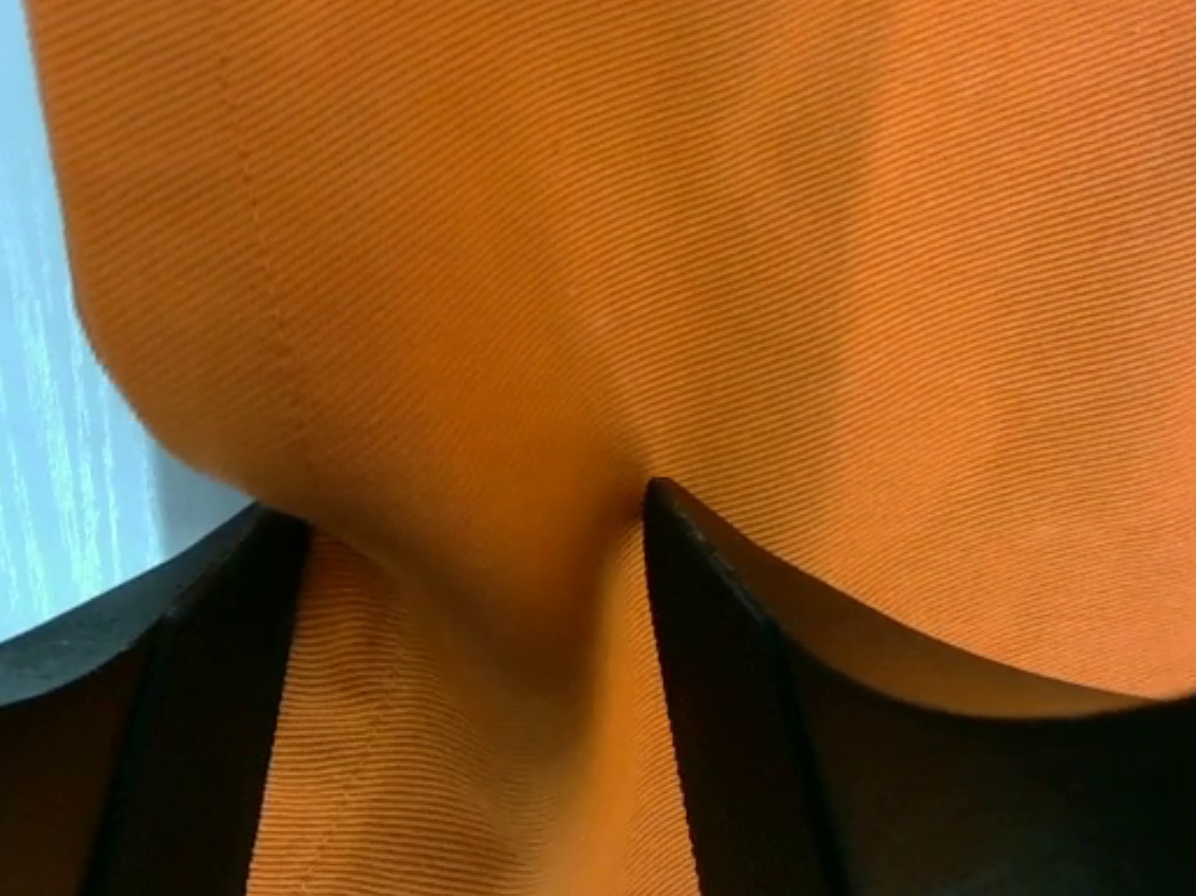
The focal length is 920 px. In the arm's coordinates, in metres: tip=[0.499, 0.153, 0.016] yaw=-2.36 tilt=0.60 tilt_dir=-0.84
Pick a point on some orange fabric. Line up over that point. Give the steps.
Orange fabric: at (517, 173)
Going straight down, the gripper lands at: (465, 501)
Gap right in the image ≈ 0.008 m
Gap up in the image ≈ 0.053 m
Image right, in the arm's axes = (cos(yaw), sin(yaw)) = (cos(-2.36), sin(-2.36)) = (-0.710, -0.704)
Image up, in the arm's axes = (-sin(yaw), cos(yaw)) = (0.704, -0.710)
Move = gap right · image right + gap up · image up = 0.008 · (-0.710, -0.704) + 0.053 · (0.704, -0.710) = (0.032, -0.043) m
Goal = tip + move = (0.499, 0.153) + (0.032, -0.043) = (0.531, 0.110) m
Length of the move = √(0.032² + (-0.043)²) = 0.054 m
Lined up before moving (within 0.02 m)? 0.054 ≥ 0.02, so no
